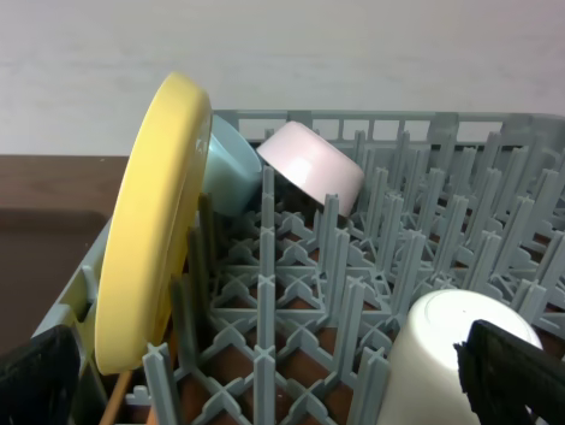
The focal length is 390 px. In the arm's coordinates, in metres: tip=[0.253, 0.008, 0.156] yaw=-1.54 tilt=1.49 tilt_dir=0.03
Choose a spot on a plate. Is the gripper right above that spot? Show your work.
Plate: pixel (153, 217)
Going straight down, the gripper lands: below the image
Gap right in the image ≈ -0.048 m
Gap up in the image ≈ 0.081 m
Image right, in the arm's axes = (cos(yaw), sin(yaw)) = (cos(-1.54), sin(-1.54)) = (0.031, -1.000)
Image up, in the arm's axes = (-sin(yaw), cos(yaw)) = (1.000, 0.031)
Move = gap right × image right + gap up × image up = -0.048 × (0.031, -1.000) + 0.081 × (1.000, 0.031) = (0.080, 0.051) m
New position = tip + move = (0.253, 0.008) + (0.080, 0.051) = (0.333, 0.059) m
Distance to move = √(0.080² + 0.051²) = 0.095 m
Lined up (within 0.02 m)? 0.095 ≥ 0.02, so no
